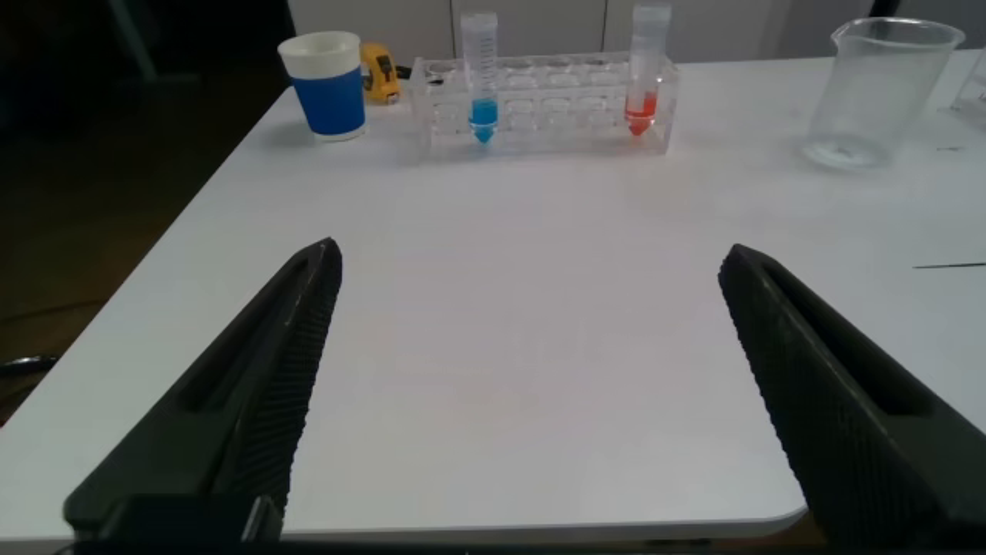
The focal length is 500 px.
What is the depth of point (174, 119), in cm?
243.2
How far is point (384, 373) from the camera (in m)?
0.286
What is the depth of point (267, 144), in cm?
52.2
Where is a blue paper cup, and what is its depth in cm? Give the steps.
Position in the image: (319, 54)
Endpoints: (318, 33), (325, 139)
Apparent size = √((325 - 318)² + (139 - 33)²) = 106 px
Actual size ≈ 10.5 cm
Depth = focal length × actual size / apparent size = 500 × 10.5 / 106 = 49.5 cm
